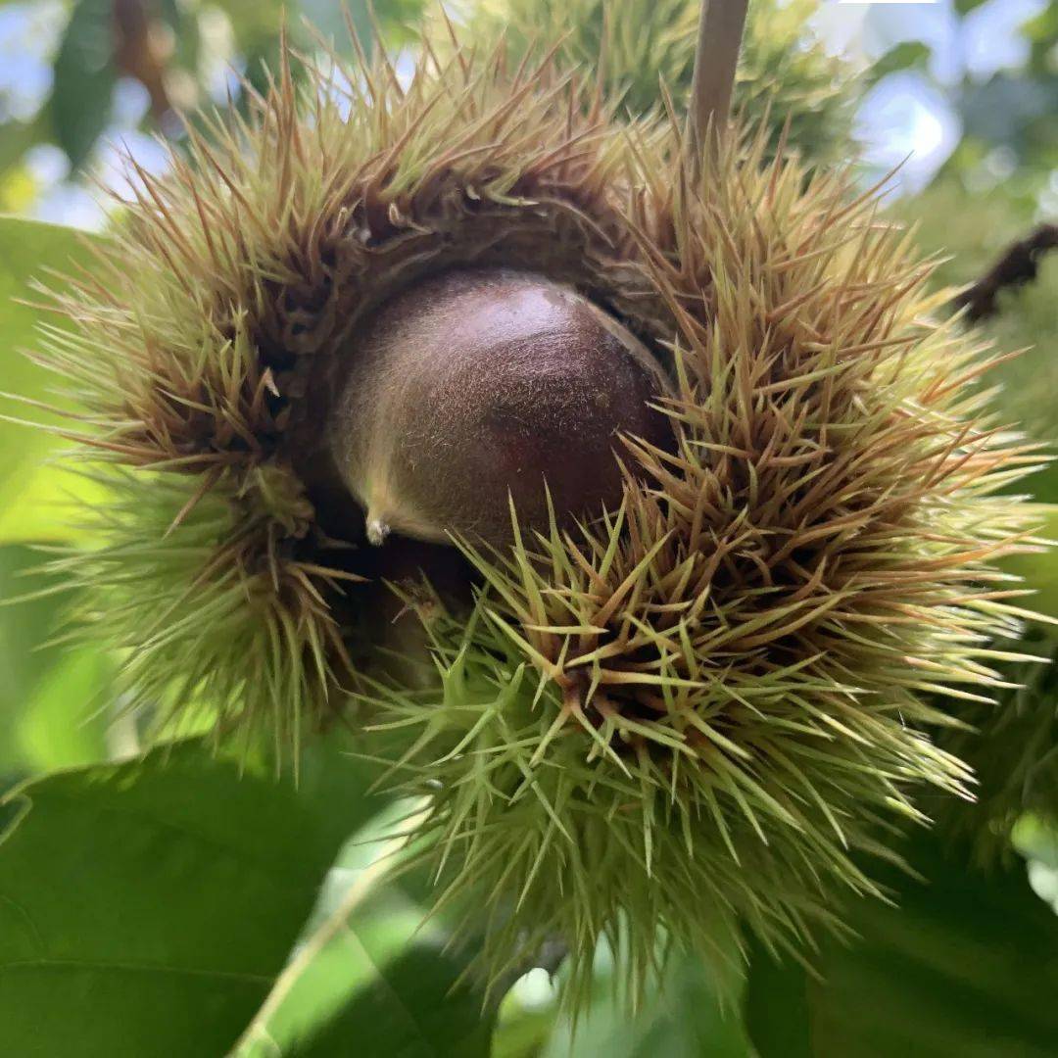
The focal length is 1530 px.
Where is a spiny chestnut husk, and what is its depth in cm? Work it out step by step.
Location: (594, 636)
Opposite edges: (134, 207), (964, 784)
Apparent size = sqrt((964 - 134)^2 + (784 - 207)^2) = 1011 px
True size: about 8.3 cm
Depth = focal length * true size / apparent size = 1530 * 8.3 / 1011 = 12.6 cm
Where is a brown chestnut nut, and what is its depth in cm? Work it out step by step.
Location: (491, 406)
Opposite edges: (332, 444), (656, 367)
Apparent size = sqrt((656 - 332)^2 + (444 - 367)^2) = 333 px
True size: about 2.7 cm
Depth = focal length * true size / apparent size = 1530 * 2.7 / 333 = 12.4 cm
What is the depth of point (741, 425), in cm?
11.9
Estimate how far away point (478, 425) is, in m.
0.122
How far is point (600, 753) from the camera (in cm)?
11.8
